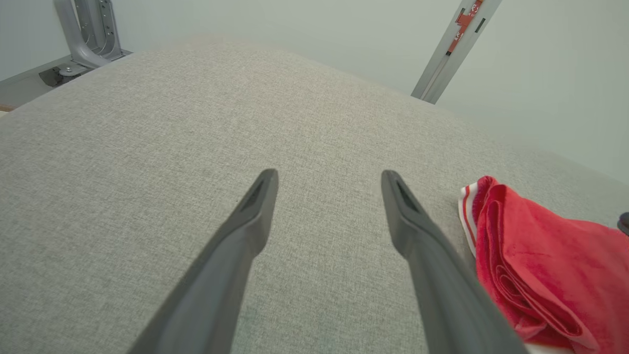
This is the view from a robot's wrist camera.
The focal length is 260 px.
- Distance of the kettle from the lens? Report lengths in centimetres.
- Not found.
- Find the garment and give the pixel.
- (x=559, y=277)
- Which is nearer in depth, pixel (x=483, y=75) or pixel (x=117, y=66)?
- Pixel (x=117, y=66).
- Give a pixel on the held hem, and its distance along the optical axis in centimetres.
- Not in view.
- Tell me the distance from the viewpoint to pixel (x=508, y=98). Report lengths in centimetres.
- 68.4 centimeters.
